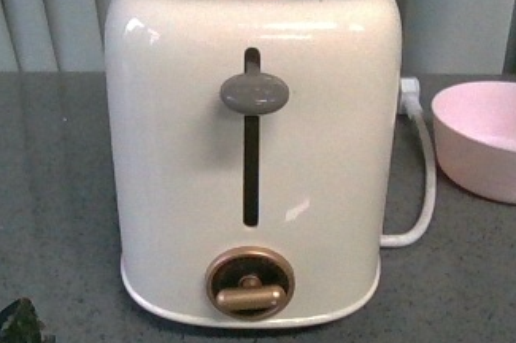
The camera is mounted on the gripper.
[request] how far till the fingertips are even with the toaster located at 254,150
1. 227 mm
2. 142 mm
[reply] 2
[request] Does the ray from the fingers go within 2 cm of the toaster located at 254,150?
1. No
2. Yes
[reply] 1
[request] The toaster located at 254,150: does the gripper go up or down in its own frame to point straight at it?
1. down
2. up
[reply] 1
